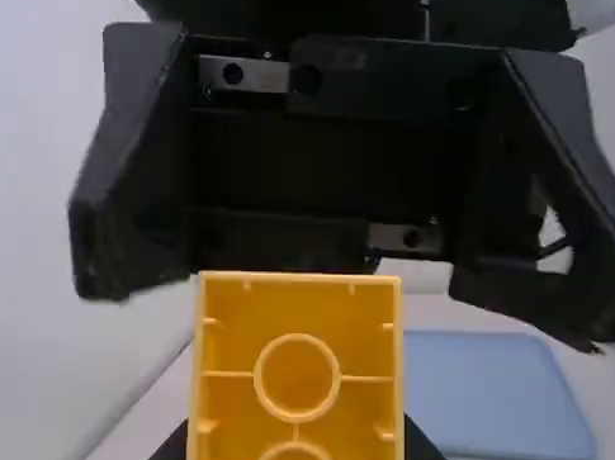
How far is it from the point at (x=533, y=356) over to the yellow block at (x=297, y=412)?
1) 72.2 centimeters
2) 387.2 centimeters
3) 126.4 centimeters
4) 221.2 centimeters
1) 72.2 centimeters
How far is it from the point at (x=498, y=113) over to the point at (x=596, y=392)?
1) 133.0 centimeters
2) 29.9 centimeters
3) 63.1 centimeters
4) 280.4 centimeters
3) 63.1 centimeters
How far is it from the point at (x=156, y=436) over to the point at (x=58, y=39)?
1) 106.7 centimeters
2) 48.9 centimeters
2) 48.9 centimeters
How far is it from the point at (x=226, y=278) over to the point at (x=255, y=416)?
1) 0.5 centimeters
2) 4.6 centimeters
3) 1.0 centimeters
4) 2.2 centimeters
4) 2.2 centimeters
